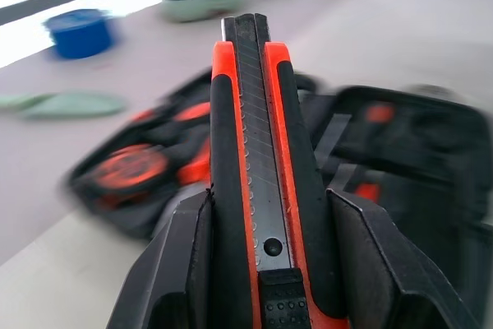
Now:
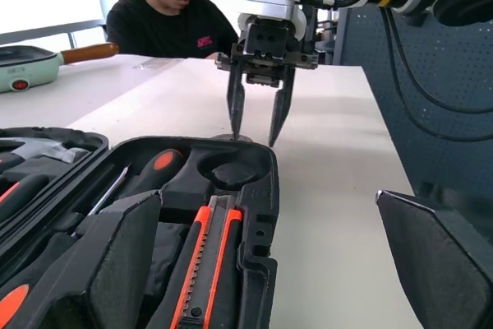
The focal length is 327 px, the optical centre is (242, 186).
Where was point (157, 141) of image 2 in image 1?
[367, 92]
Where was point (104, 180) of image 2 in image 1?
[325, 125]
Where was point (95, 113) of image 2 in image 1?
hidden
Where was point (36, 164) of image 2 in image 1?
hidden
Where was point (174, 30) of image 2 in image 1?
out of view
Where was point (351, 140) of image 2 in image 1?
out of view
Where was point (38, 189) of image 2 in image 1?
hidden
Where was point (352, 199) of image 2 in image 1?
out of view
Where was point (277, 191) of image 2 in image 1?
out of view
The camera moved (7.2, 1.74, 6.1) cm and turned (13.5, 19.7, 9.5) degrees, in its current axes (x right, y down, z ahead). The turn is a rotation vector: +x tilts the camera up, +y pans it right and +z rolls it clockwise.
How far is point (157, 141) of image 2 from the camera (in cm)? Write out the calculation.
Same point in image 1: (367, 92)
Lens distortion: small
With the camera's turn undone = (367, 92) rotated by (-13.5, -19.7, -9.5) degrees = (237, 167)
Shift in x = 237 − 157 = 80 px
Pixels from centre = 237 − 242 = -5 px
Depth = (focal length × move right − pixels from centre × move ahead) ÷ shift = (327 × 7.2 − (-5) × 6.1) ÷ 80 = (2354.4 − (-30.5)) ÷ 80 = 2384.9 ÷ 80 = 29.8 cm
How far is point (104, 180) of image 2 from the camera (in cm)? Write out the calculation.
Same point in image 1: (325, 125)
Lens distortion: small
With the camera's turn undone = (325, 125) rotated by (-13.5, -19.7, -9.5) degrees = (206, 201)
Shift in x = 206 − 104 = 102 px
Pixels from centre = 206 − 242 = -36 px
Depth = (focal length × move right − pixels from centre × move ahead) ÷ shift = (327 × 7.2 − (-36) × 6.1) ÷ 102 = (2354.4 − (-219.6)) ÷ 102 = 2574 ÷ 102 = 25.2 cm
